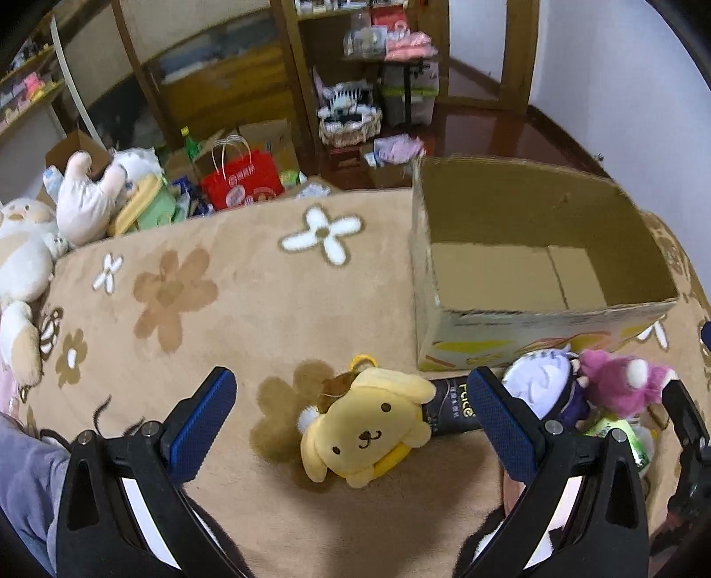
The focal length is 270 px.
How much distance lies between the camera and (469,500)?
15.5 cm

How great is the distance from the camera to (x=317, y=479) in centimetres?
17.0

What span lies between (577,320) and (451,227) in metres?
0.163

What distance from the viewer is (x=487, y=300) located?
0.800ft

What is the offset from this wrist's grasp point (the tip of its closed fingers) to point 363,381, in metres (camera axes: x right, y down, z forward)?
(0.008, 0.029, 0.055)

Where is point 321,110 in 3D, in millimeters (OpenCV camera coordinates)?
(-134, -780, 1003)

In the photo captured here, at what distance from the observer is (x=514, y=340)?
0.155 m

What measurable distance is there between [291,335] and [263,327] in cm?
3.3

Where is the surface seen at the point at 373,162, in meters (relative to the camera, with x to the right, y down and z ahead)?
(0.080, -0.480, 0.948)

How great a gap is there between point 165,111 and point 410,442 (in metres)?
1.523

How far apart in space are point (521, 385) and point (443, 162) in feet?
0.595

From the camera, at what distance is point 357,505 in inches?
6.54

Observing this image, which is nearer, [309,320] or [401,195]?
[309,320]

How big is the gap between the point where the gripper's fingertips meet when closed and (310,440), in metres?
0.094

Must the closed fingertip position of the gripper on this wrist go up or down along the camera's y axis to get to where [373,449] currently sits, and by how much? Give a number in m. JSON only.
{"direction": "down", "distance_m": 0.071}

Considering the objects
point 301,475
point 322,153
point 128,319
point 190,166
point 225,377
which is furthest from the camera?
point 322,153

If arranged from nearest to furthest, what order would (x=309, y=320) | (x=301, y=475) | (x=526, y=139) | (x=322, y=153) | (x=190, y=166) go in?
(x=301, y=475) < (x=309, y=320) < (x=190, y=166) < (x=322, y=153) < (x=526, y=139)

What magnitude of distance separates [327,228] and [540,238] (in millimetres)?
253

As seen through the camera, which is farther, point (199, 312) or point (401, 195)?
point (401, 195)

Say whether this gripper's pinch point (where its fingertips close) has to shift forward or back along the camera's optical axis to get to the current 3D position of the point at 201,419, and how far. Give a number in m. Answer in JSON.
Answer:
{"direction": "back", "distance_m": 0.058}

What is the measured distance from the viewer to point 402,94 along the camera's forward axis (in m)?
1.082

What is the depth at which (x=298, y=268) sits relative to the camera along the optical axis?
29.4 cm

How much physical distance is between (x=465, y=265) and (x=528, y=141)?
5.357 ft

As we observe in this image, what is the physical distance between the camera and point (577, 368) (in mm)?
160

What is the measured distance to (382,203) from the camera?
1.080 ft

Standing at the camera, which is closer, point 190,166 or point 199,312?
point 199,312

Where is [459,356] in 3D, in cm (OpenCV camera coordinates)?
(7.7, 4.7, 18.2)
